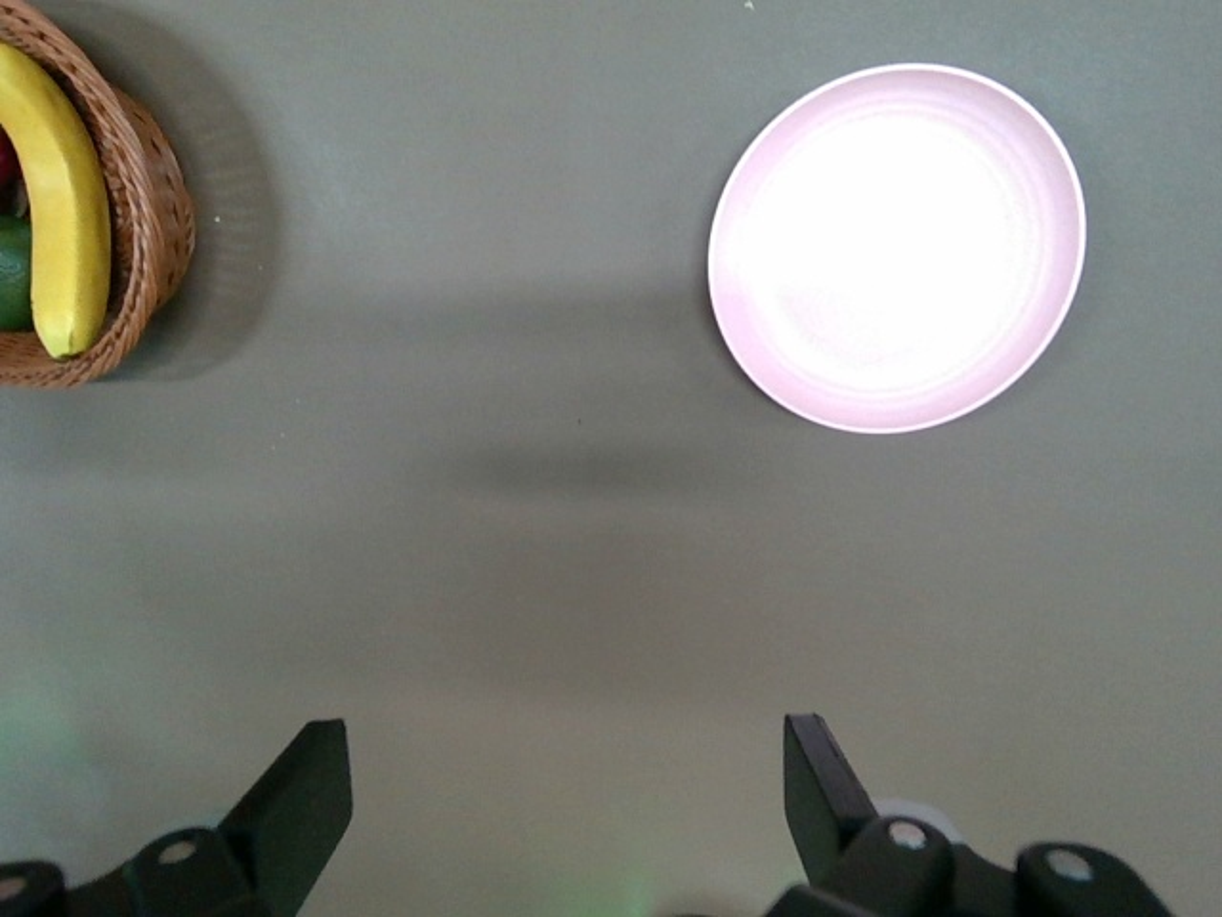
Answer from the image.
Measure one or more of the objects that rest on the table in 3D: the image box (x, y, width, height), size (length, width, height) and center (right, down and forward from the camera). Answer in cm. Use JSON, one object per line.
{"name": "pink plate", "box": [708, 65, 378, 369], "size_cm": [19.3, 19.3, 1.6], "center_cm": [15.8, -11.3, 41.7]}

